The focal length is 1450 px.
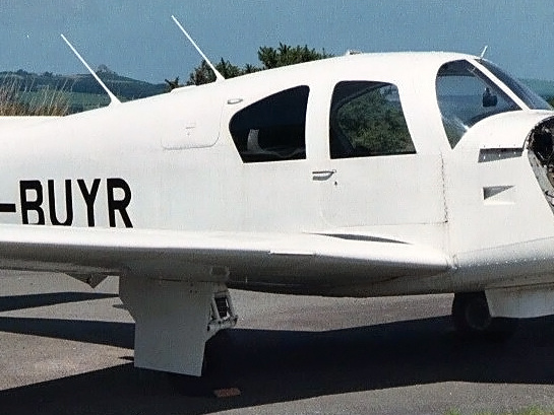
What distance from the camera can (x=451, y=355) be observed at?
10408mm

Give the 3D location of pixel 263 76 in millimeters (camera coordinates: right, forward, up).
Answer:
(-92, 9883, 895)

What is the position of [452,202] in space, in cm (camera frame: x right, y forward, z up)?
(109, 905, 3)

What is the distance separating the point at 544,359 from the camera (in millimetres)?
10169

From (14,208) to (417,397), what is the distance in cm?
360

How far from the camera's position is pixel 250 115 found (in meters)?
9.74

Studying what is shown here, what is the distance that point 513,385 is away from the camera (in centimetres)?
921

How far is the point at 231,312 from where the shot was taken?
9.41 meters

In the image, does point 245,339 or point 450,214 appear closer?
point 450,214

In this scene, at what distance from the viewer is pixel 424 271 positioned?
9.01 m

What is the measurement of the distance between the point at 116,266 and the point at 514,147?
253 cm

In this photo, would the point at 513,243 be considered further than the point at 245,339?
No

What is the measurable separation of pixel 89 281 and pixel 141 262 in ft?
4.99

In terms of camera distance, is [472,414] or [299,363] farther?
[299,363]

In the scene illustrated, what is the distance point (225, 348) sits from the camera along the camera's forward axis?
1082cm

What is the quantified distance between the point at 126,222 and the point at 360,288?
5.92 feet

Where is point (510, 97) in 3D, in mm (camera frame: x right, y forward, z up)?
(1499, 9367, 705)

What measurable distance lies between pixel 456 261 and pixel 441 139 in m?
0.77

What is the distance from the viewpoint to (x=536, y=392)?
8.94 metres

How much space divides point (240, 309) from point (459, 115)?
441 centimetres

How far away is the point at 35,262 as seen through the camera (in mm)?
8592
